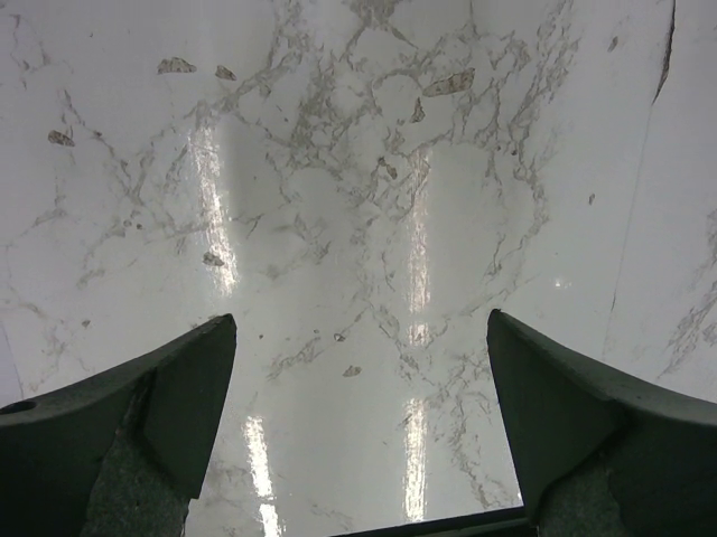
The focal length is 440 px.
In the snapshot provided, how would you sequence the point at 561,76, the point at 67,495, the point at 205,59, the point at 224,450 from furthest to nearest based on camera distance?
the point at 224,450 → the point at 561,76 → the point at 205,59 → the point at 67,495

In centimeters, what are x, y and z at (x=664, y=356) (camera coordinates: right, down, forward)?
(20.7, 5.9, 29.9)

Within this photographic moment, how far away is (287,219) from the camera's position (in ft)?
0.74

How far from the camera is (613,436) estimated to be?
0.07m

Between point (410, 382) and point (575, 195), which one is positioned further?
point (410, 382)

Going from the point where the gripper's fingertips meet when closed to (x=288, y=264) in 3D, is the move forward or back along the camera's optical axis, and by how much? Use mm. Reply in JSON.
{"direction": "forward", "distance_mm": 85}

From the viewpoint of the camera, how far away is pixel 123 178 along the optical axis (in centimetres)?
20.6

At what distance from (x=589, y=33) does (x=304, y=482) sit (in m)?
0.31

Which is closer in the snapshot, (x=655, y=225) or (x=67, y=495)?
(x=67, y=495)

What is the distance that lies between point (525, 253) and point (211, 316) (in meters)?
0.18

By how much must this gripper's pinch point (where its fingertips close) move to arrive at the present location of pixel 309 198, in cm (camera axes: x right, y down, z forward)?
(-2.6, -5.5, 7.4)

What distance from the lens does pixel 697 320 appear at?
0.29 m

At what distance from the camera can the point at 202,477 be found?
0.381 feet

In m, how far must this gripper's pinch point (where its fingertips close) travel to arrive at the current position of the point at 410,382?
0.14

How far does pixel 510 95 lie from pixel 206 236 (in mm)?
169

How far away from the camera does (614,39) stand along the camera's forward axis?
0.22 m

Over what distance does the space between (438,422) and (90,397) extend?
24.5 cm

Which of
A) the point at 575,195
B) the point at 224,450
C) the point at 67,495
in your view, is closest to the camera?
the point at 67,495

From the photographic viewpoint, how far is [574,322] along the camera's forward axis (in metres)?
0.28

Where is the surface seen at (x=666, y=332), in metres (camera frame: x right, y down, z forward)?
(0.202, 0.042, 0.292)

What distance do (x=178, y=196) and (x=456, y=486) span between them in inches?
10.54

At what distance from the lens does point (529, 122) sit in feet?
0.74

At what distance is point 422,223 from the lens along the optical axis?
0.24m

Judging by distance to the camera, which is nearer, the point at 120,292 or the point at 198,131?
the point at 198,131

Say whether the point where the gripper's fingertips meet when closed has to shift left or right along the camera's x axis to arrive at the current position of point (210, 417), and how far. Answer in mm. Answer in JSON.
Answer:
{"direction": "left", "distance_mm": 42}

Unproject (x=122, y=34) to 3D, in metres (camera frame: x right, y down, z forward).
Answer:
(-0.104, -0.101, 0.186)

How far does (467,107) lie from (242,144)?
112 mm
